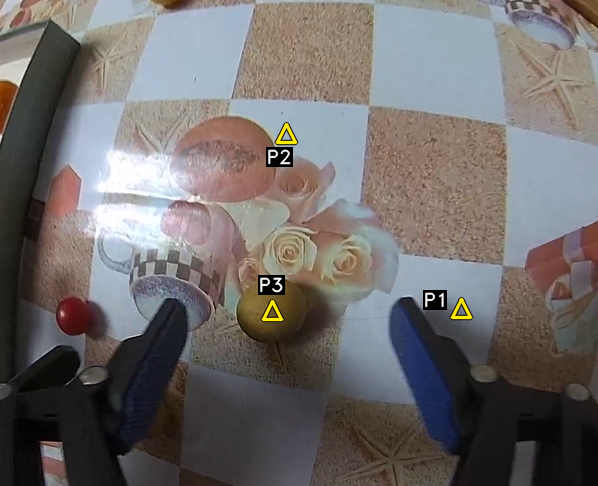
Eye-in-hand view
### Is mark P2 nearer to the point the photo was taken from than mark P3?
no

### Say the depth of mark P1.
13.6 centimetres

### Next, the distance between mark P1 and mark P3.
7.8 centimetres

